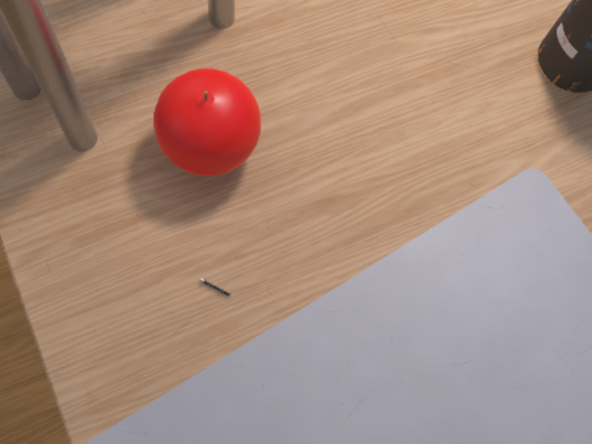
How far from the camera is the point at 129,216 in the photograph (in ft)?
1.873

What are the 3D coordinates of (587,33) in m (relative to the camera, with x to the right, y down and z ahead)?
(0.233, -0.151, 0.570)

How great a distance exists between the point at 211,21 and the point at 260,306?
0.257m

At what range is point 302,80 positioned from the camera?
62.4 centimetres

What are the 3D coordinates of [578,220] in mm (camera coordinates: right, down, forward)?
(238, -1, 602)

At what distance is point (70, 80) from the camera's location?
0.494 m

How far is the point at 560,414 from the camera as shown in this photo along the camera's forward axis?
0.548m

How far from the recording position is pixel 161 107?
534 mm

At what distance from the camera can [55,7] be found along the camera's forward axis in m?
0.626

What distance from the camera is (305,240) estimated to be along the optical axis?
0.577 metres

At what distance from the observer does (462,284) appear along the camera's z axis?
1.886 ft

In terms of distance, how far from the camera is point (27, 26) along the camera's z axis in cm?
41.9

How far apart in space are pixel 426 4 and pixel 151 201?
1.020 ft

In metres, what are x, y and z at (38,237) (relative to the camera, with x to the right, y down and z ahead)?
(-0.201, 0.012, 0.559)
